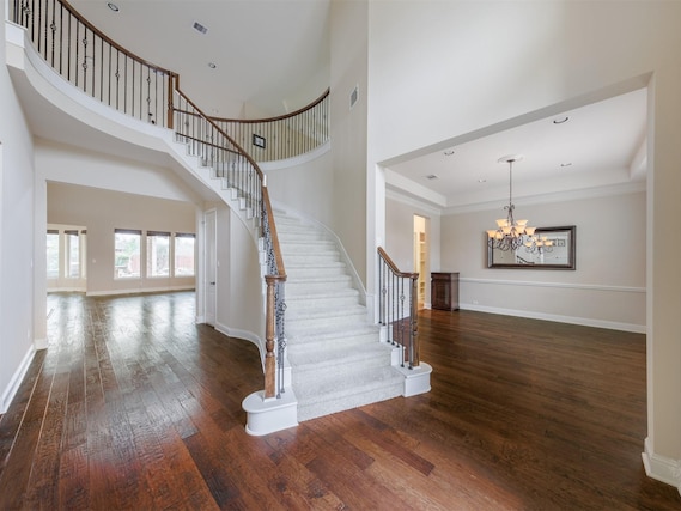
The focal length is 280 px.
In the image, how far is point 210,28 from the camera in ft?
17.0

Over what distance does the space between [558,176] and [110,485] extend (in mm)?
7444

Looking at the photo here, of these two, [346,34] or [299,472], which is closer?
[299,472]

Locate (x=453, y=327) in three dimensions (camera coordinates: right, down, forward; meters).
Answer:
(2.18, 1.38, 5.23)

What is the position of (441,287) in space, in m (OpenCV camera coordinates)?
(2.58, 0.82, 6.94)

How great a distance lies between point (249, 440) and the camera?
2.07 metres

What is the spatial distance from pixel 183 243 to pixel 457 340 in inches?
430

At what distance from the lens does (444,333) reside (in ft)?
15.8

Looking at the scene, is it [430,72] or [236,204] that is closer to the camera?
[430,72]

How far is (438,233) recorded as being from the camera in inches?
297

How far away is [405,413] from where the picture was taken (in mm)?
2388

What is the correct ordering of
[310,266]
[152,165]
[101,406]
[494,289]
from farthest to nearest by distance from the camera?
1. [494,289]
2. [152,165]
3. [310,266]
4. [101,406]

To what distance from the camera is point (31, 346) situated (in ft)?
12.6

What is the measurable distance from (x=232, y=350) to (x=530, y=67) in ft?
15.1

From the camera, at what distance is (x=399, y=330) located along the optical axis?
10.5 feet

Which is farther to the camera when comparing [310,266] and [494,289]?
[494,289]

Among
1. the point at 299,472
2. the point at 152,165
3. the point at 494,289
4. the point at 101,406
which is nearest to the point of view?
the point at 299,472

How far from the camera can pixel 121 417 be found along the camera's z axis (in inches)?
94.1

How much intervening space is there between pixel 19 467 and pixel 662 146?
4.42m

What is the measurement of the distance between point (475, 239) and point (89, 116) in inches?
291

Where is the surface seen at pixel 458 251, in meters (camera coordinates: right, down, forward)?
(3.17, -0.09, 7.23)

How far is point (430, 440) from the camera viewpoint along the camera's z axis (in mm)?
2011

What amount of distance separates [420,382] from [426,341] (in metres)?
1.71
